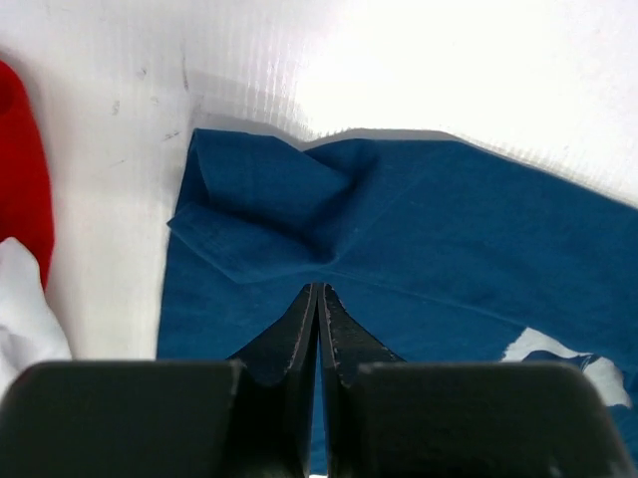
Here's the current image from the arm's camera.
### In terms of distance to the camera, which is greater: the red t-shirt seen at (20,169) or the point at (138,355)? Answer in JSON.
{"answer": "point at (138,355)"}

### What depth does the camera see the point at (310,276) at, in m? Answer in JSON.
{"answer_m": 0.248}

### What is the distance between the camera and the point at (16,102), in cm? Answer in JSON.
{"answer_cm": 16.7}

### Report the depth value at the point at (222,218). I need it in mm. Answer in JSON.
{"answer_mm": 203}

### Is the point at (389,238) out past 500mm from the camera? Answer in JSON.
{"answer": false}

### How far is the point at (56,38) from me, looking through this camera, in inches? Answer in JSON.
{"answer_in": 6.8}

